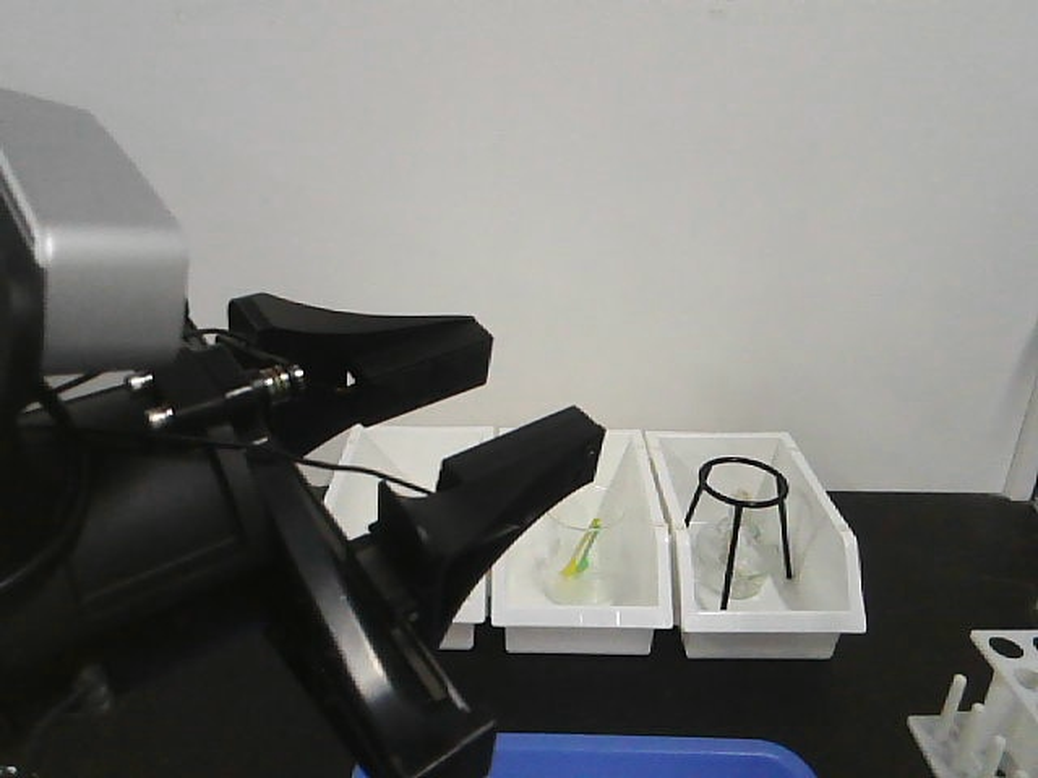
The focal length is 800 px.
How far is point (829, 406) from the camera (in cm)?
91.7
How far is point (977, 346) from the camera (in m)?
0.878
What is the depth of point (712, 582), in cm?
79.7
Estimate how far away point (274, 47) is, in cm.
76.9
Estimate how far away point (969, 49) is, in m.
0.751
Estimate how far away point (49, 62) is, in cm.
77.1
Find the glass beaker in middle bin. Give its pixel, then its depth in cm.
(583, 579), 80.5 cm
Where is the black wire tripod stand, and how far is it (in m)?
(701, 475), 0.858 m
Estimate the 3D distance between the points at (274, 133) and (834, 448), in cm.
71.2
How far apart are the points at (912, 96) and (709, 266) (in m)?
0.247
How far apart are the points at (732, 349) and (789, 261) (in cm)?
11.0
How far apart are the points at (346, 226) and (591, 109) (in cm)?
27.7
